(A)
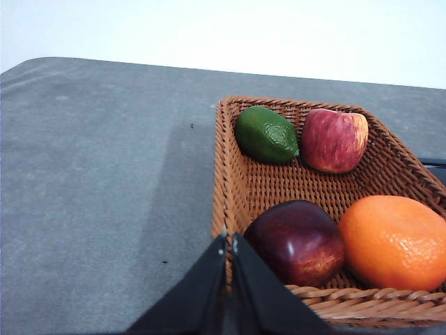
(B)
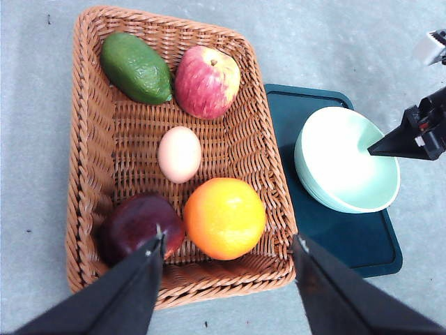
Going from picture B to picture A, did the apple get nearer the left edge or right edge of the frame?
Right edge
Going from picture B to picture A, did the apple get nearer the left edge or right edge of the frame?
Right edge
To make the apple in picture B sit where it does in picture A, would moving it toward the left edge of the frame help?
No
